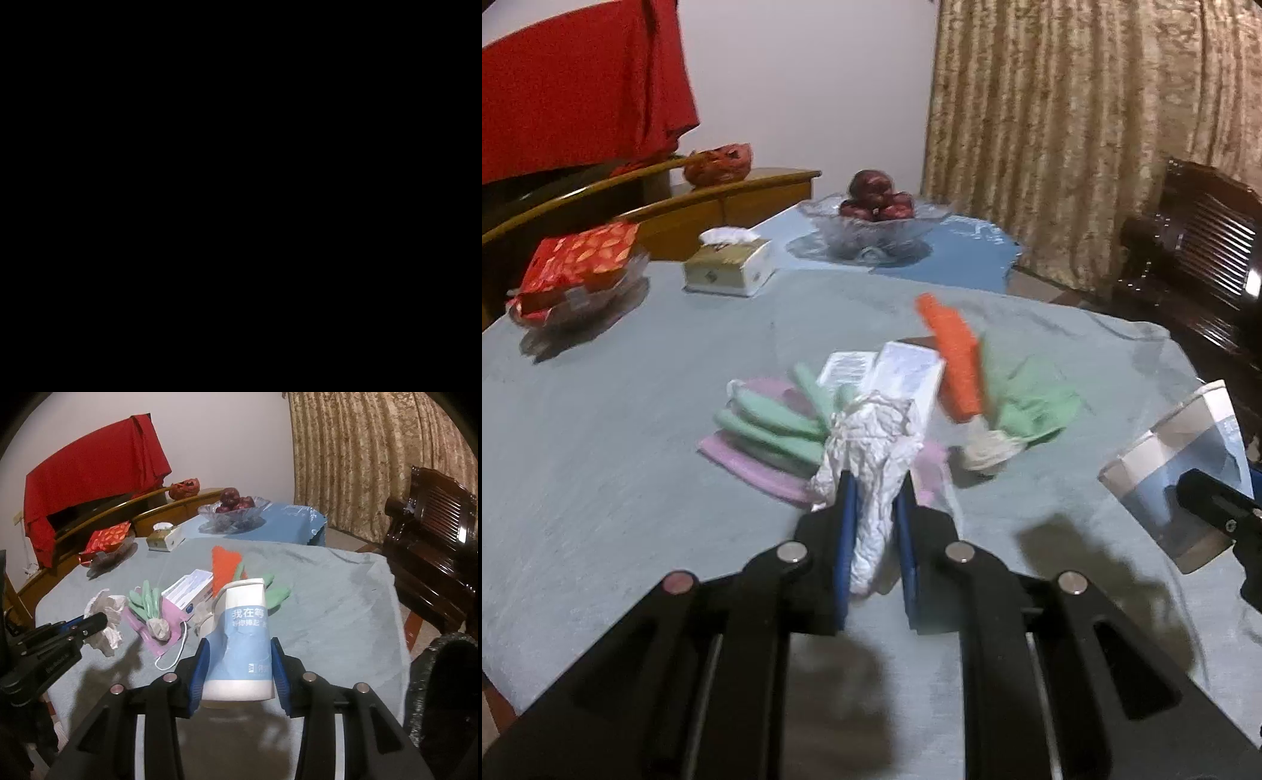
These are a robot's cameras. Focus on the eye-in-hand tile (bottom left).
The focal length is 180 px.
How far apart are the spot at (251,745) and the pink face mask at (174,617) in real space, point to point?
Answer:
0.211 m.
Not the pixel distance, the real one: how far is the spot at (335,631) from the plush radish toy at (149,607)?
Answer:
0.294 m.
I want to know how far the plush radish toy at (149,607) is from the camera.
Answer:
0.278 m.
